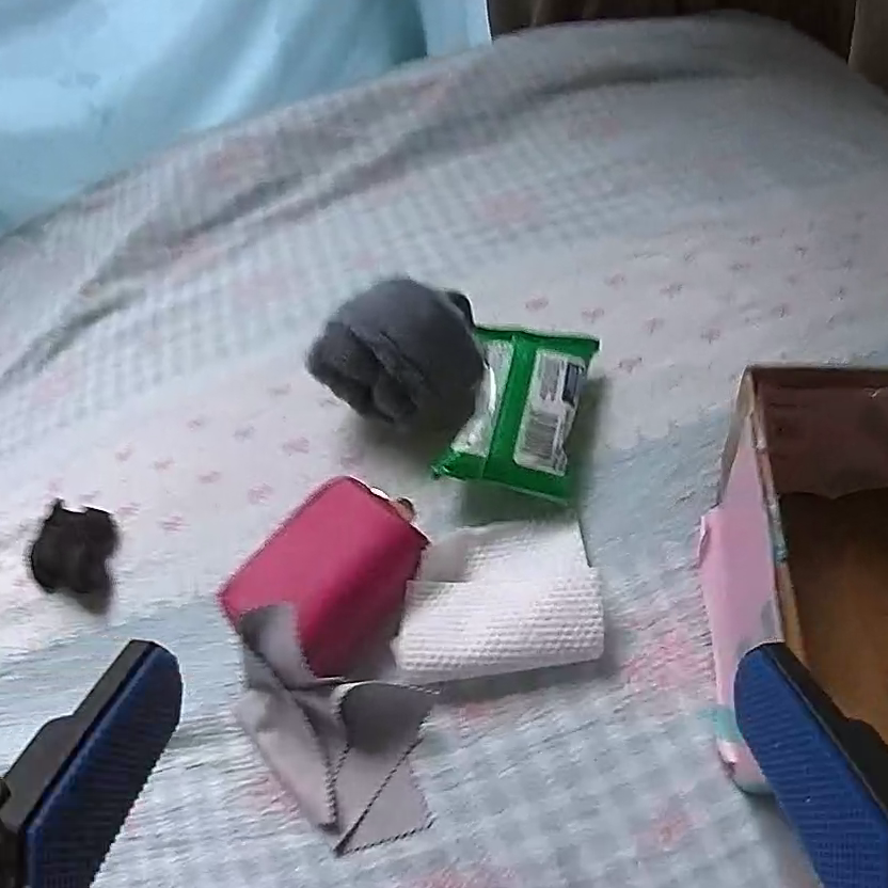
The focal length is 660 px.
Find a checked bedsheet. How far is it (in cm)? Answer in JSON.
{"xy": [666, 181], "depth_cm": 49.1}
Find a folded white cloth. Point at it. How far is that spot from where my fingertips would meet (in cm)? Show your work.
Where the fingertips would meet: pixel (456, 643), depth ~ 12.9 cm
Folded white cloth: pixel (511, 619), depth ~ 30.0 cm
Ahead = object depth - fingertip depth = 30.0 - 12.9 = 17.1 cm
Right of the fingertips ~ 2.7 cm
Down from the fingertips ~ 3.7 cm
Distance = sqrt(ahead**2 + right**2 + down**2) = sqrt(17.1**2 + 2.7**2 + 3.7**2) = 17.7 cm
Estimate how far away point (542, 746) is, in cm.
28.4
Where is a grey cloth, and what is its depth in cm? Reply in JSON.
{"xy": [346, 747], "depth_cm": 29.1}
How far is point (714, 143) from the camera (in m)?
0.514
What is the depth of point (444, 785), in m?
0.280
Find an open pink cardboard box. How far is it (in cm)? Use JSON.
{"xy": [741, 555], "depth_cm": 26.2}
